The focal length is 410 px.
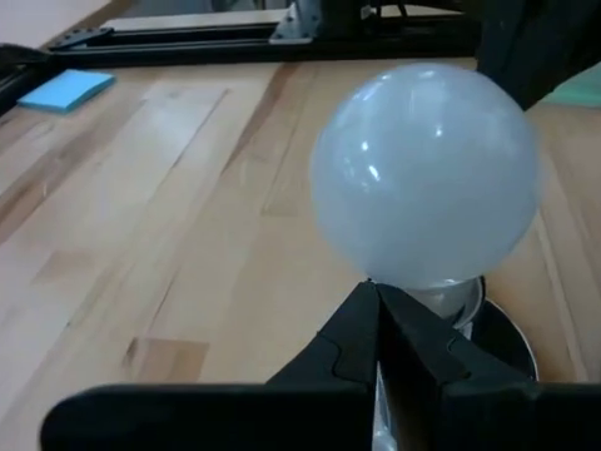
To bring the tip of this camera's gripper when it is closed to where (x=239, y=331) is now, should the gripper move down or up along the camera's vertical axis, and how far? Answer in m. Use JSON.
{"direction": "down", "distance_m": 0.038}

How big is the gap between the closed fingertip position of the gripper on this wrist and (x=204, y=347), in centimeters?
14.3

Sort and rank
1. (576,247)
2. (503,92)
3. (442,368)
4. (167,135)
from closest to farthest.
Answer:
(442,368)
(503,92)
(576,247)
(167,135)

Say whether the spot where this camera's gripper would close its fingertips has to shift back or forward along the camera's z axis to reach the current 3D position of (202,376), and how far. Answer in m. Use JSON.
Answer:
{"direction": "forward", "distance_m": 0.103}

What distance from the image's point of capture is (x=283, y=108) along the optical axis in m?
0.394

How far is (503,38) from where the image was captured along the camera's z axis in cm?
11.2

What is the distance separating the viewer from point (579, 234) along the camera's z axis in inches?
9.25

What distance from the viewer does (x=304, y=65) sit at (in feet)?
1.496

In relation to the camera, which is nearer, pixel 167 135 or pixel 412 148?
pixel 412 148

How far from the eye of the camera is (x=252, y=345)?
8.62 inches

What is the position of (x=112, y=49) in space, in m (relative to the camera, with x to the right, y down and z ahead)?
(-0.229, -0.215, 0.519)

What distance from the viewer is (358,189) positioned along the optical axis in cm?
10.3

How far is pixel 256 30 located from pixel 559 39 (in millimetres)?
457

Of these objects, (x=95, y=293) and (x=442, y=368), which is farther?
(x=95, y=293)

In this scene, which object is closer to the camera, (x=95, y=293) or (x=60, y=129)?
(x=95, y=293)

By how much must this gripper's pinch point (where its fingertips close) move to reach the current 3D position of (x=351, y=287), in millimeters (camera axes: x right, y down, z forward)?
(9, 16, 127)

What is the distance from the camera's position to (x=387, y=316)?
0.279ft

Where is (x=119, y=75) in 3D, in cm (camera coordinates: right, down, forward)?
(-21.3, -17.8, 50.4)

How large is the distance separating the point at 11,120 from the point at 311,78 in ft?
1.044

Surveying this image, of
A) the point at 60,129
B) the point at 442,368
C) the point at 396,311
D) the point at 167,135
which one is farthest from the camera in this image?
the point at 60,129

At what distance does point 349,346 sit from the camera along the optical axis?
68mm

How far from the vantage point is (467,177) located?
9.7 cm

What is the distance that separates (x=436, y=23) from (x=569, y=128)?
0.681 ft

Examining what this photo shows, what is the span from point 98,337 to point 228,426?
23.4cm

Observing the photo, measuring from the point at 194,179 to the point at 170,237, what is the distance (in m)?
0.062

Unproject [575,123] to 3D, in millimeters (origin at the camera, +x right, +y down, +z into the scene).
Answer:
(228, -85, 315)

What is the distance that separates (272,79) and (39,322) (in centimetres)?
31.0
